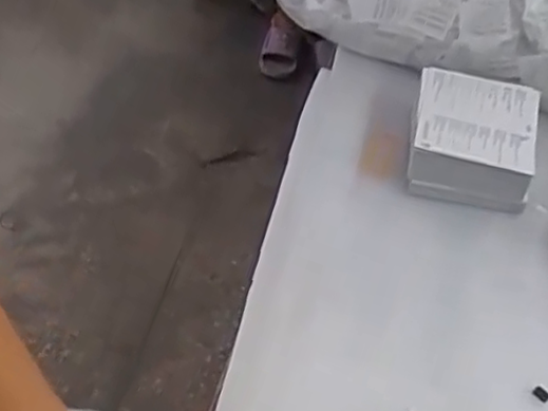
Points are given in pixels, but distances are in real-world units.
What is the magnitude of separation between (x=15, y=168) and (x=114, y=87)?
330 mm

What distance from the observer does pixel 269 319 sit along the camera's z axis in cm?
52.6

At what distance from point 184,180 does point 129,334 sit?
0.50 m

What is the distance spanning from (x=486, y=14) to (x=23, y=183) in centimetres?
131.4

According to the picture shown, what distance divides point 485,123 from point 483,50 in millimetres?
92

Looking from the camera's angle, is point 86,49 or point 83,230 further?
point 86,49

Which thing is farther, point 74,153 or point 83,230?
point 74,153

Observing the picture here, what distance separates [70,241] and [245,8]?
0.78m

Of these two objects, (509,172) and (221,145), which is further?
(221,145)

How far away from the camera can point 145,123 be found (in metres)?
1.75

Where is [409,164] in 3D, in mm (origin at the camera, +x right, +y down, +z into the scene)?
(106, -32, 597)

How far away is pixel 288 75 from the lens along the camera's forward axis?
1883mm

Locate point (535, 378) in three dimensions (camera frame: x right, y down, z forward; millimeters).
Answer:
(174, 116, 506)

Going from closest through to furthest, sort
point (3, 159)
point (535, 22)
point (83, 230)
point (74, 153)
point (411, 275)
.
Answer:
1. point (411, 275)
2. point (535, 22)
3. point (83, 230)
4. point (3, 159)
5. point (74, 153)

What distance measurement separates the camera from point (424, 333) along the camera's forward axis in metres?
0.52

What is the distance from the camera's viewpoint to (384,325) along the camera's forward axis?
20.53 inches

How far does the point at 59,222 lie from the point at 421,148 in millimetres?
1185

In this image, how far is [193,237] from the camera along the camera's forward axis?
65.66 inches

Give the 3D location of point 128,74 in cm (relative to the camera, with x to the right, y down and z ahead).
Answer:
(-37.5, -33.7, 189.1)

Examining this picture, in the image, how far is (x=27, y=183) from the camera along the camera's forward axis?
5.599 ft

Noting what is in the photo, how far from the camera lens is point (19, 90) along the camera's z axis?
1833 mm

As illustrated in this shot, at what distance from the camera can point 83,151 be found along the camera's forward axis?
1897mm

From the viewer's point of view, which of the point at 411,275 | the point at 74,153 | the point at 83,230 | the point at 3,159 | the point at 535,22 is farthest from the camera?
the point at 74,153
